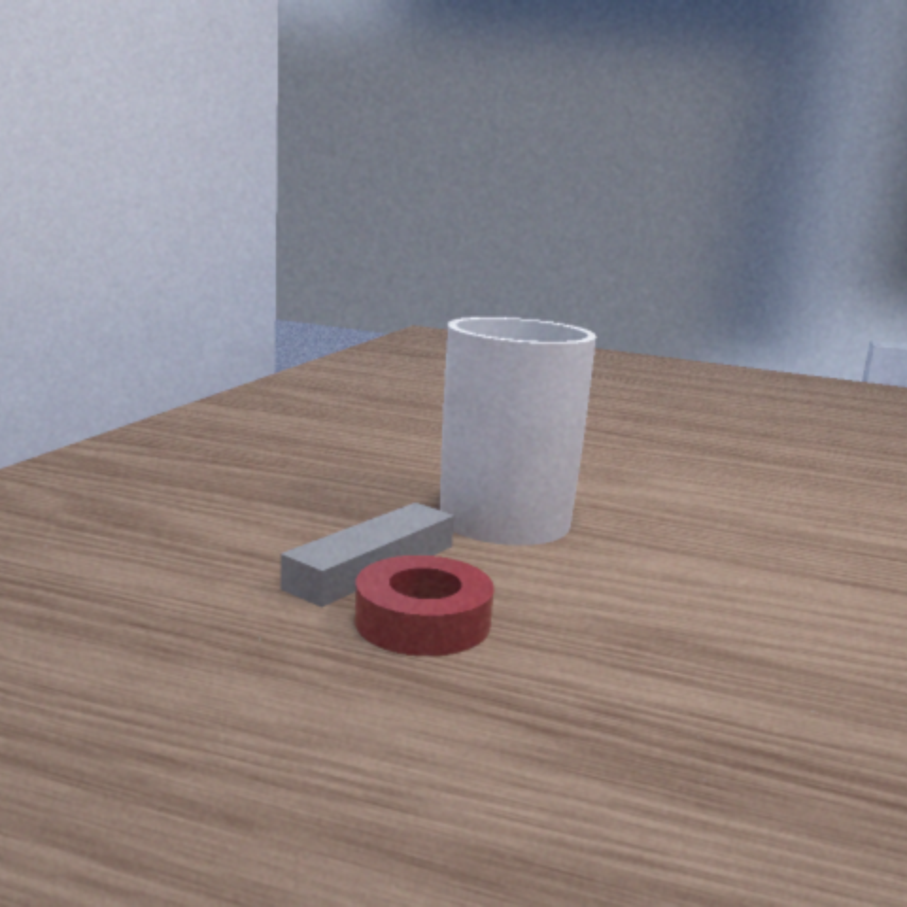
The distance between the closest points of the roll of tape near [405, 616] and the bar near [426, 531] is 12 mm.
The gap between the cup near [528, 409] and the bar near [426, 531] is 16 mm.
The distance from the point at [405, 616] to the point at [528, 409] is 146 mm.
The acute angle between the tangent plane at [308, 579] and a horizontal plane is 90°.
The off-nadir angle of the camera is 73°.
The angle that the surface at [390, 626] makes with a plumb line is 0°.
